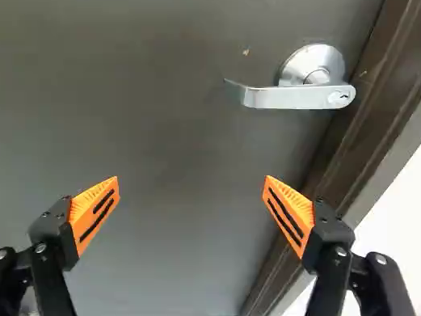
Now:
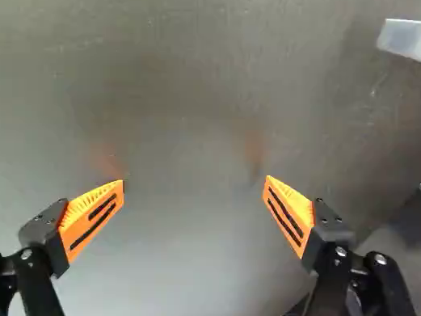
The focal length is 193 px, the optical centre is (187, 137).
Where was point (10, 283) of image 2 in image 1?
on the gripper
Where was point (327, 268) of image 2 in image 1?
on the gripper
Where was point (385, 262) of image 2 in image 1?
on the gripper
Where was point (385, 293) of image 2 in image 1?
on the gripper
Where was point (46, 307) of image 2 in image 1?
on the gripper
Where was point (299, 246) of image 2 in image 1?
on the gripper
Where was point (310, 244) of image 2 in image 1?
on the gripper
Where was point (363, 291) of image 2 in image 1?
on the gripper
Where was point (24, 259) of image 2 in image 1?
on the gripper
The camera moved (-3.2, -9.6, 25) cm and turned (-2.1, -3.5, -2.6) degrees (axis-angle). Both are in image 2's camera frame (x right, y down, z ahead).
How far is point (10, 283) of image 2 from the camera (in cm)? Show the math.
Same point in image 1: it moves with the camera, so can't triangulate
Depth ≈ 9.5 cm
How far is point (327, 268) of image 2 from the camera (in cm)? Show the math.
Same point in image 1: it moves with the camera, so can't triangulate
Depth ≈ 9.3 cm
